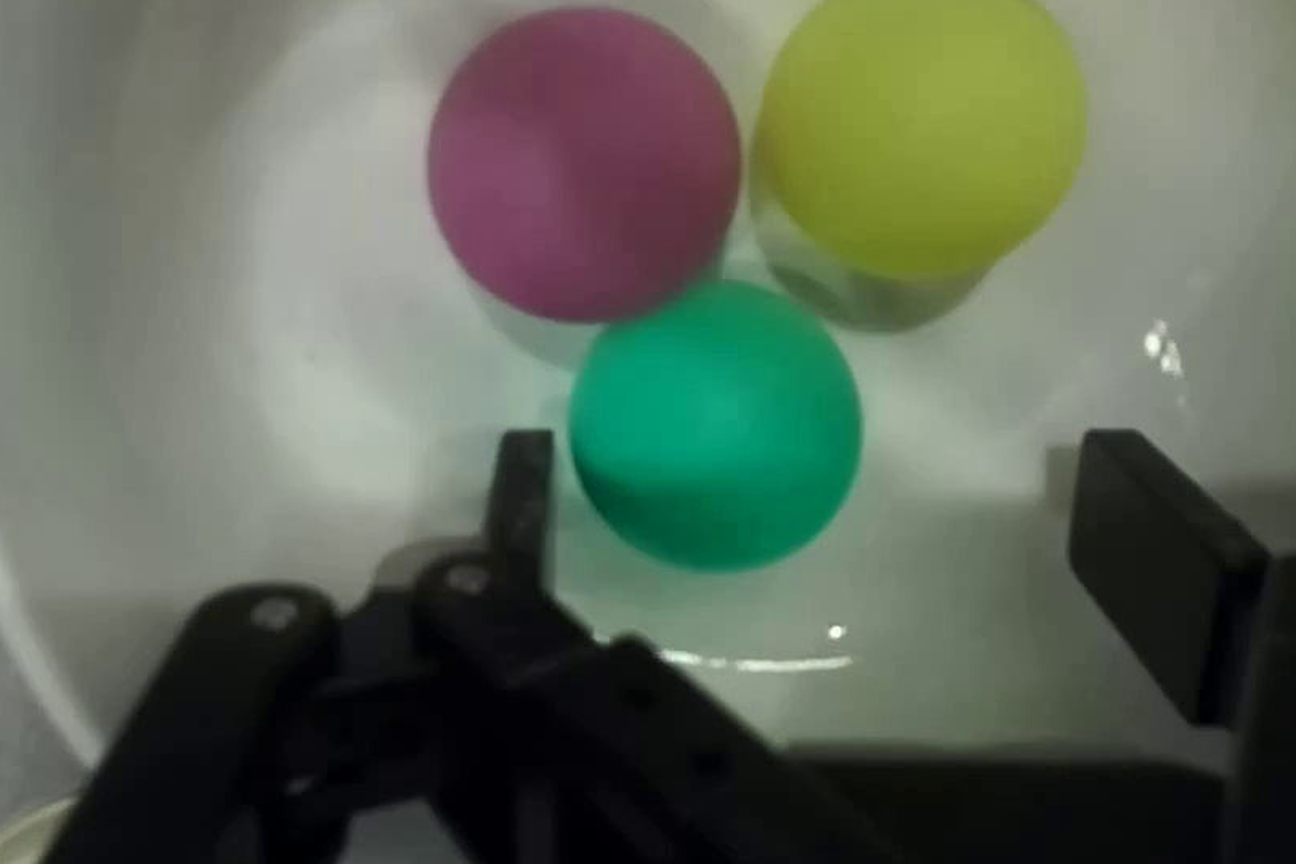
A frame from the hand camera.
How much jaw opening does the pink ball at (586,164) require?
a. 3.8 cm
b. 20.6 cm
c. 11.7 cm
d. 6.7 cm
a
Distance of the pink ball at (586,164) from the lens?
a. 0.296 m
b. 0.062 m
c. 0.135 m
c
